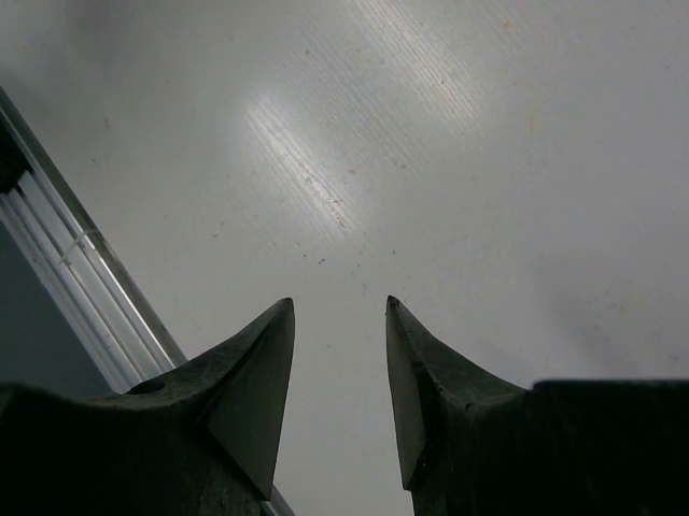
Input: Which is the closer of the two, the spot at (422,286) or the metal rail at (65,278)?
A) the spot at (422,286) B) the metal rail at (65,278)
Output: A) the spot at (422,286)
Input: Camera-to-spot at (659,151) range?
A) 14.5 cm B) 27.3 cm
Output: B) 27.3 cm
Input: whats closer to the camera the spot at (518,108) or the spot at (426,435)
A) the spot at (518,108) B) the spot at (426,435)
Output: B) the spot at (426,435)
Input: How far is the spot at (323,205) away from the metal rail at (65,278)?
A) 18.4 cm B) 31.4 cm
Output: B) 31.4 cm
